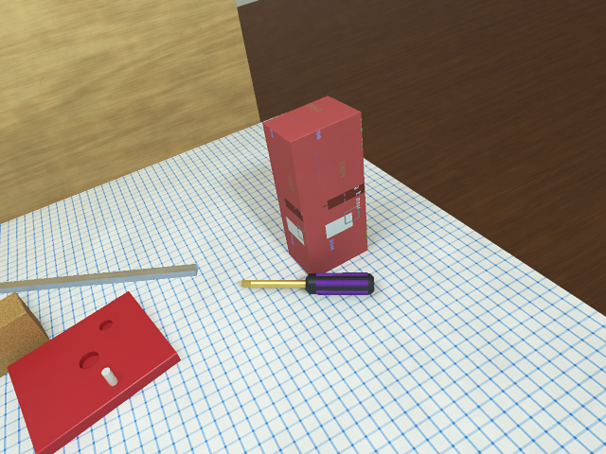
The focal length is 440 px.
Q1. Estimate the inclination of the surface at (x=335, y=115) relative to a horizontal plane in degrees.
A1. 1

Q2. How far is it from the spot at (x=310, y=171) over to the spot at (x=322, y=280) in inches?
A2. 4.0

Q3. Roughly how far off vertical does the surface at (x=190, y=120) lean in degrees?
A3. 0

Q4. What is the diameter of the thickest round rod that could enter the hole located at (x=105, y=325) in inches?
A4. 0.5

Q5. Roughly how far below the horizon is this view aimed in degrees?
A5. 39

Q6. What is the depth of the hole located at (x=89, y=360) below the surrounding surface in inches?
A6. 0.2

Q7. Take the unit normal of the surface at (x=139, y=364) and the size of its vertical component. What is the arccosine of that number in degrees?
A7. 0

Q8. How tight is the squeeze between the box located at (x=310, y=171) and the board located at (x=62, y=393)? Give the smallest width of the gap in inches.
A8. 5.6

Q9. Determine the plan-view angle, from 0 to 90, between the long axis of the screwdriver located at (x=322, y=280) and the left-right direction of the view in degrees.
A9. 6

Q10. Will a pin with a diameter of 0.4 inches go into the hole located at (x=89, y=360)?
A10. yes

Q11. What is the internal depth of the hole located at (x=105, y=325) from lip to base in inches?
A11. 0.2

